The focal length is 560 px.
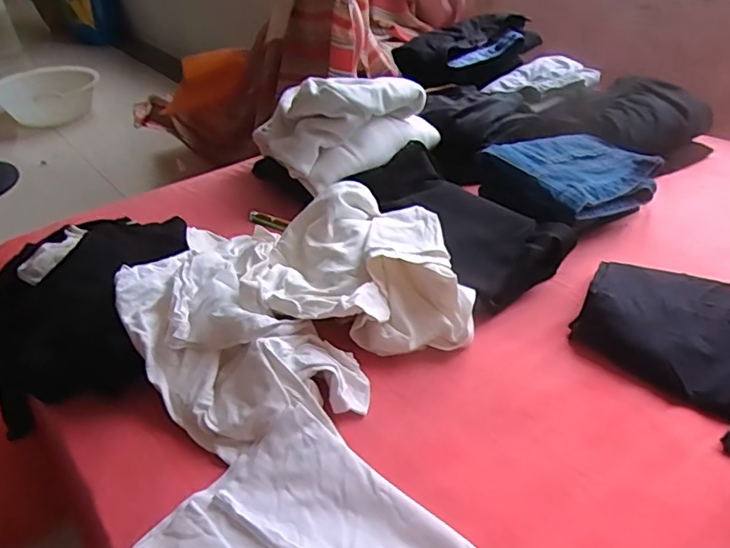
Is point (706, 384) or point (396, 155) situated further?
point (396, 155)

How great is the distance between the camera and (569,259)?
2.789 feet

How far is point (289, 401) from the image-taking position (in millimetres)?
623

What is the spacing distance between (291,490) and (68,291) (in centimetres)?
41.4

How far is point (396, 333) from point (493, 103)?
0.571 metres

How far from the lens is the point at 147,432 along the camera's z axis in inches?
25.42

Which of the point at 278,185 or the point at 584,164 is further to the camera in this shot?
the point at 278,185

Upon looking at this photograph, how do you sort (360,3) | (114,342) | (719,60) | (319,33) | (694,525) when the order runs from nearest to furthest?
(694,525)
(114,342)
(719,60)
(360,3)
(319,33)

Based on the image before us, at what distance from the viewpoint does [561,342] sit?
718 mm

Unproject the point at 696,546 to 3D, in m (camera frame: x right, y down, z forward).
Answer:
(0.306, 0.252, 0.520)

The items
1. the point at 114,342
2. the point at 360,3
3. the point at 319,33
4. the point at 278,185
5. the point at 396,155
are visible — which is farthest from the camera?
the point at 319,33

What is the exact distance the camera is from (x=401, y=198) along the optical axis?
922mm

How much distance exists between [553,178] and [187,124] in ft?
6.228

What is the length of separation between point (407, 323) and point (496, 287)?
0.471ft

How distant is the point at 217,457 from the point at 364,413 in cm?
17.0

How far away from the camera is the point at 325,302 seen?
0.693 metres

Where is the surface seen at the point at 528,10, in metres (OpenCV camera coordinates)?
(0.465, -0.751, 1.603)

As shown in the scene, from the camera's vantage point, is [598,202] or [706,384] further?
[598,202]

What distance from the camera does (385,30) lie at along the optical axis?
1740mm

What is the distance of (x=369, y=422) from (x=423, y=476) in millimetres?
90

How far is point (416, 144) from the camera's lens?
0.995 m

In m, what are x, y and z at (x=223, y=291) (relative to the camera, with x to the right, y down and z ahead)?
(-0.179, 0.022, 0.708)

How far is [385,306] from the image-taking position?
0.709 meters
